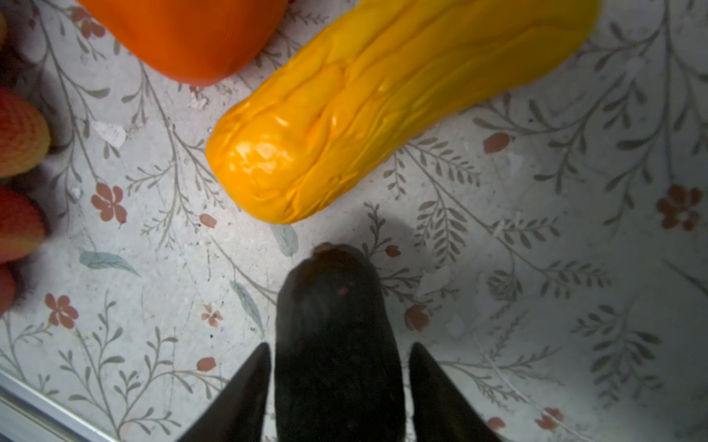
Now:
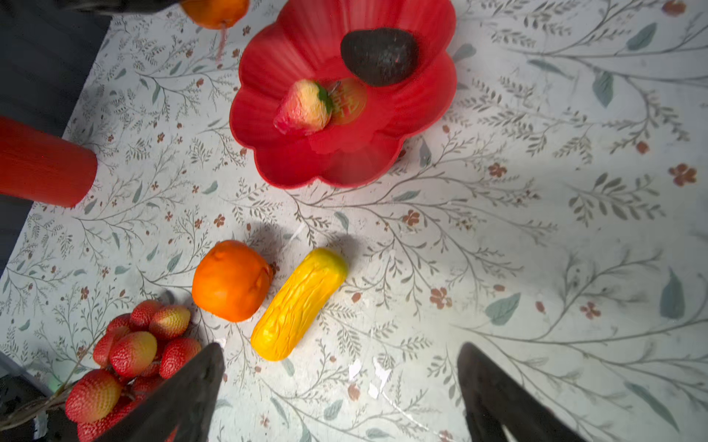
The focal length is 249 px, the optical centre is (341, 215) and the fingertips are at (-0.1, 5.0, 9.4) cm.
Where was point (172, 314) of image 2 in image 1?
out of view
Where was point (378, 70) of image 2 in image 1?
out of view
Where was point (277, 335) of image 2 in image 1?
[314, 157]
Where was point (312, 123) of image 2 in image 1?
out of view
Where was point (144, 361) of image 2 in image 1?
out of view
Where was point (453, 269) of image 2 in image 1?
out of view
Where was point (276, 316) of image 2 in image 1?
[325, 98]
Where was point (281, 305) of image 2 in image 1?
[350, 62]
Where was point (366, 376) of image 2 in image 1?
[454, 299]
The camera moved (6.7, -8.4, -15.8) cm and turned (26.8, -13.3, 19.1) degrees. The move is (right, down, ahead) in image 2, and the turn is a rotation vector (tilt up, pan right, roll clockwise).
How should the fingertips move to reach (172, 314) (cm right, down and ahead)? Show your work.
In image 1: out of view, so can't triangulate
Depth: about 27.8 cm
Right of the camera: about -18.8 cm
Down from the camera: about 10.4 cm
From the fingertips = (right, down, depth) - fingertips = (-18.8, 10.4, 27.8) - (-0.1, 5.0, 9.4) = (-18.7, 5.4, 18.4) cm
Is that point where the fingertips would close? no
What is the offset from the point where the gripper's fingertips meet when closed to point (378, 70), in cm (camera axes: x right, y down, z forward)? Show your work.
In image 1: out of view, so can't triangulate
Depth: about 26.0 cm
Right of the camera: about 3.9 cm
Down from the camera: about -14.2 cm
From the fingertips = (right, down, depth) - fingertips = (3.9, -14.2, 26.0) - (-0.1, 5.0, 9.4) = (4.0, -19.2, 16.6) cm
Is that point where the fingertips would close? no
